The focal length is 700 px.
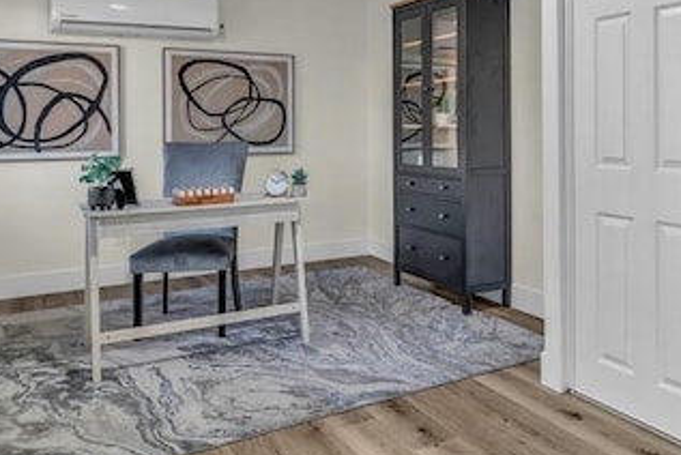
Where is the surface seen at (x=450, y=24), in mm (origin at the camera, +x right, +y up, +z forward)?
(677, 1254, 4139)

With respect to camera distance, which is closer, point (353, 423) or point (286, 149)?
point (353, 423)

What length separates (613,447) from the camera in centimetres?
246

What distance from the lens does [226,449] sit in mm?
2689

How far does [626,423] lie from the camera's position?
2.62m

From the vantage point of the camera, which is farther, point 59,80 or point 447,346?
point 59,80

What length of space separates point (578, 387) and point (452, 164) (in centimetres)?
173

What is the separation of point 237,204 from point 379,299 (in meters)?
1.43

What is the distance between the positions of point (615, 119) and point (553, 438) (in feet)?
3.98

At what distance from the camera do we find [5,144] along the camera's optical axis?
16.8 ft

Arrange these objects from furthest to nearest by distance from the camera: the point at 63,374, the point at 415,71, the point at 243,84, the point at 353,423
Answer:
1. the point at 243,84
2. the point at 415,71
3. the point at 63,374
4. the point at 353,423

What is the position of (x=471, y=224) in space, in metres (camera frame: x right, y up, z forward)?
(0.79, 0.02, 4.13)

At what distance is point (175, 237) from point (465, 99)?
6.09ft

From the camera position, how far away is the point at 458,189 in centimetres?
415

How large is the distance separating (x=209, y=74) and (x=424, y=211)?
2123mm

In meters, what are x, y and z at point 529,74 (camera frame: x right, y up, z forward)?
(1.13, 0.92, 3.98)

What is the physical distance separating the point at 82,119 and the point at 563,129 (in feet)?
12.1

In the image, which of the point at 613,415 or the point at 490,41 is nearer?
the point at 613,415

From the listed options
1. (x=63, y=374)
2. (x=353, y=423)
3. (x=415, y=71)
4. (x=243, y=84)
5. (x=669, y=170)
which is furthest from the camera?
(x=243, y=84)

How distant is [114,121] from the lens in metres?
5.28

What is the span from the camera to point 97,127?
5.25m

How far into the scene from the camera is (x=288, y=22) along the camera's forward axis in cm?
566

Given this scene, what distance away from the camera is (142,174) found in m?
5.43
